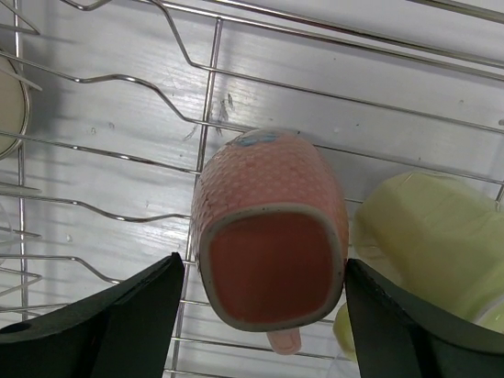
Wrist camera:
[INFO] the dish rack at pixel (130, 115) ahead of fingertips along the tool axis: 12.1 centimeters
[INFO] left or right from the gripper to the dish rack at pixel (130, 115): left
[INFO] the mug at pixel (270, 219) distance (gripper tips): 3.3 centimeters
